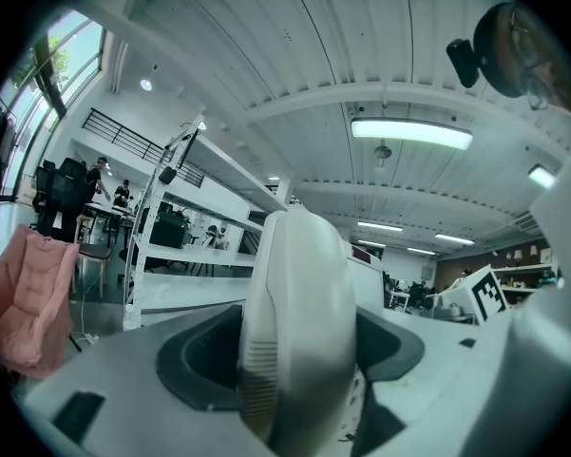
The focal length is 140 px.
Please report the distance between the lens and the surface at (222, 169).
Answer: Around 52.6 inches
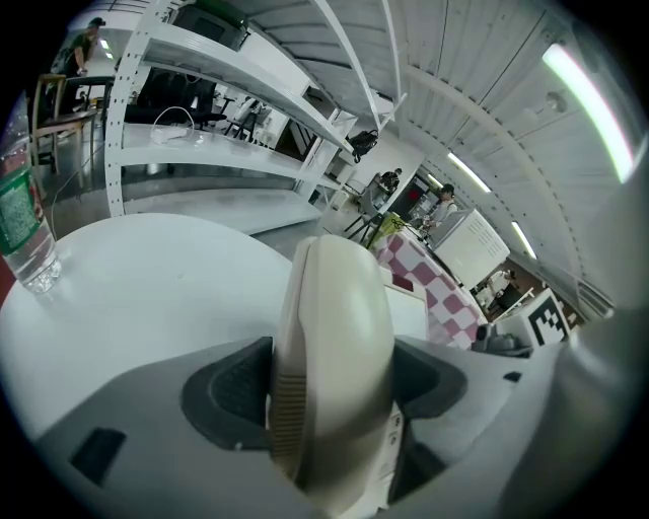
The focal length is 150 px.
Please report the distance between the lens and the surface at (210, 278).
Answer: Around 6.5 inches
